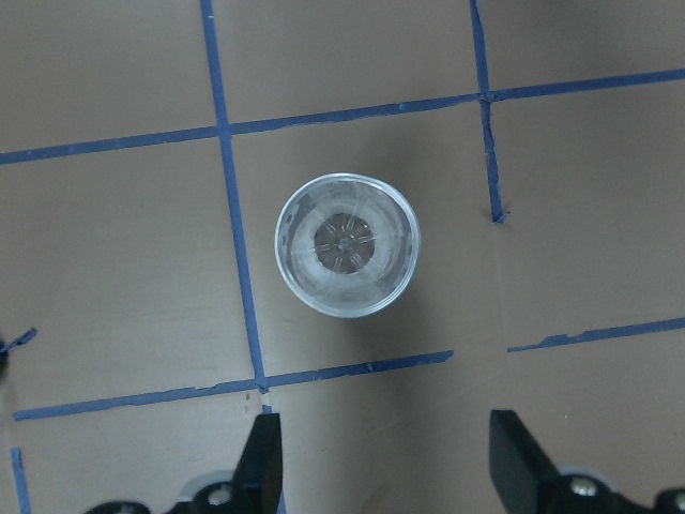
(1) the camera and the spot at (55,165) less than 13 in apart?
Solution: No.
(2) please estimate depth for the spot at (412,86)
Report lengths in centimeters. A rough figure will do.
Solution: 46 cm.
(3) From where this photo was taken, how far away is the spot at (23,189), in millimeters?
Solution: 454 mm.
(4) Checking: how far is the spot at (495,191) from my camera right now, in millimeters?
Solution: 469 mm.
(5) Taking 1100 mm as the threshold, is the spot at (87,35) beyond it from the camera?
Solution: No.
